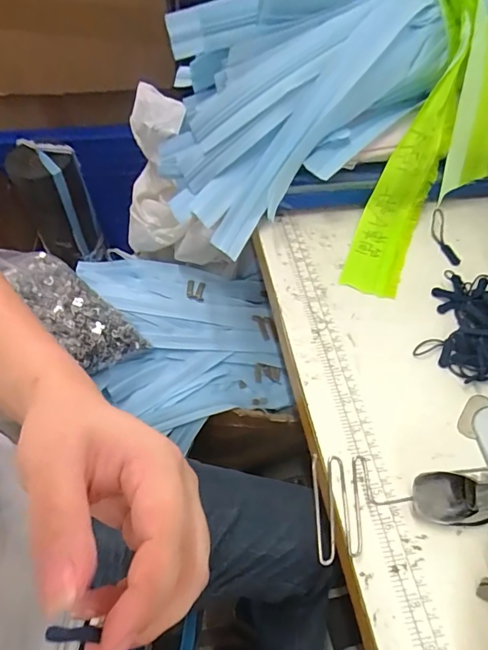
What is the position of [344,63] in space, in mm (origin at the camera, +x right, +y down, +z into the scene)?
(92, -228, 450)

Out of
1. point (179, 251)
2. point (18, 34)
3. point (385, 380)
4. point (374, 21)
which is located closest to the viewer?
point (385, 380)

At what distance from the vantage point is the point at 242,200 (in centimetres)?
45.8

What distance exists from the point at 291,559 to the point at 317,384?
26.4 cm

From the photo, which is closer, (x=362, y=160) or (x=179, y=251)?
(x=362, y=160)

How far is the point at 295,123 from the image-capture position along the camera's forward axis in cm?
44.8

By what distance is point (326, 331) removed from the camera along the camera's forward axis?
400 mm

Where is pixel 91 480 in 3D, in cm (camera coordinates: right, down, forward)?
(-6.7, 7.0, 18.3)

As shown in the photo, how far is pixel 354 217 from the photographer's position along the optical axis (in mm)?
481

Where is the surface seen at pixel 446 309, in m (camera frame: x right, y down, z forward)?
(0.186, -0.009, 0.411)

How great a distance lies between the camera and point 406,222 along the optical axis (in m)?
0.47

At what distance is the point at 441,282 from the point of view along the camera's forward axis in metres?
0.42

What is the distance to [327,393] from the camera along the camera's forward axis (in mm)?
363

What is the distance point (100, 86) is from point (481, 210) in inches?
30.39

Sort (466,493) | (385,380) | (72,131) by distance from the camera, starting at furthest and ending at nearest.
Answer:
(72,131), (385,380), (466,493)

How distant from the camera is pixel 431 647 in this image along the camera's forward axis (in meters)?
0.24

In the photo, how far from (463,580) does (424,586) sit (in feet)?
0.09

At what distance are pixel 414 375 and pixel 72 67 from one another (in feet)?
2.89

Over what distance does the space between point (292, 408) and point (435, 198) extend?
0.34 m

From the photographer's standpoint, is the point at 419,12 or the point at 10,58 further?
the point at 10,58

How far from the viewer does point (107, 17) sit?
87.4 centimetres

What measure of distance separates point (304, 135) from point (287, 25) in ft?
0.27

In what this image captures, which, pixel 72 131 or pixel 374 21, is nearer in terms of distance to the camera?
pixel 374 21
